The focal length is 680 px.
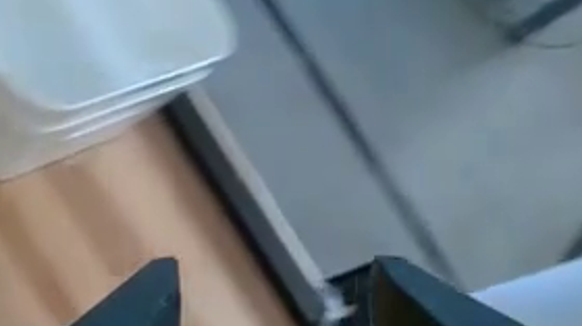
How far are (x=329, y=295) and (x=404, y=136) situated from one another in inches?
75.10

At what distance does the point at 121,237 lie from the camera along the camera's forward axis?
0.404 meters

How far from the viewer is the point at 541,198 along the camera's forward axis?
275.4 centimetres

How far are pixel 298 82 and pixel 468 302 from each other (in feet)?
6.639

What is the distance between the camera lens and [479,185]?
8.207 ft

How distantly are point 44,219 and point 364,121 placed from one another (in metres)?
1.893

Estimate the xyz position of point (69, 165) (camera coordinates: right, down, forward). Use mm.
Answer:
(-136, 1, 403)

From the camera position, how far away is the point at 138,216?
418 mm

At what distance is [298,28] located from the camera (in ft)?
7.256

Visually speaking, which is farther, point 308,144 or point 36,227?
point 308,144

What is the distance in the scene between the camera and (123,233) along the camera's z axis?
0.406 metres

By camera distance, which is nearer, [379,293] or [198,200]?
[379,293]

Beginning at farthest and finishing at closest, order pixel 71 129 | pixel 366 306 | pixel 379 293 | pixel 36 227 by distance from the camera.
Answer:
pixel 366 306, pixel 36 227, pixel 71 129, pixel 379 293

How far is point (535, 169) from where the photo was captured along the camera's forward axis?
2.826 meters

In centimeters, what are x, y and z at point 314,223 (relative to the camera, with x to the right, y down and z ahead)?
(6.1, 16.7, 188.9)

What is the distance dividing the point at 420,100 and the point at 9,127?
7.484ft

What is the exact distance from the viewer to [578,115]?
10.829 feet

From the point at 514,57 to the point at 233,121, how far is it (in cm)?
175.3

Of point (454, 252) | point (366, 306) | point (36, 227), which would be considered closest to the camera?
point (36, 227)

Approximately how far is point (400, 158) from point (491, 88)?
0.816 metres

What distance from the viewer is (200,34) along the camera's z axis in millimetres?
390

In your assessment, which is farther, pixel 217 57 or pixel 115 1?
pixel 115 1

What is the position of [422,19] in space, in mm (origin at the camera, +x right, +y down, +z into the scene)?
(513, -567, 2745)
